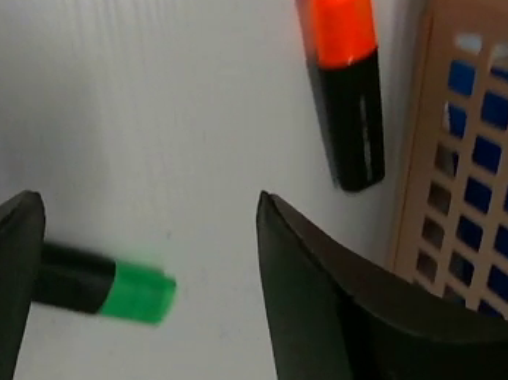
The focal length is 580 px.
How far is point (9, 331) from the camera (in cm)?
11.9
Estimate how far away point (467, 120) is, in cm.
24.8
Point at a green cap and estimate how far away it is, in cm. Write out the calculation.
Pixel: (141, 294)
Opposite edges: (132, 319), (145, 267)
Span in the image = √((145 − 132)² + (319 − 267)²) = 54 px
Actual span ≈ 2.4 cm
Distance from the camera = focal length × actual span / span in the image = 580 × 2.4 / 54 = 25.8 cm
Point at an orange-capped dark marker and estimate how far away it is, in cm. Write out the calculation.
Pixel: (343, 43)
Opposite edges: (319, 85), (379, 78)
Span in the image = √((379 − 319)² + (85 − 78)²) = 60 px
Actual span ≈ 2.6 cm
Distance from the camera = focal length × actual span / span in the image = 580 × 2.6 / 60 = 25.1 cm
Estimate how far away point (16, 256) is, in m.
0.12
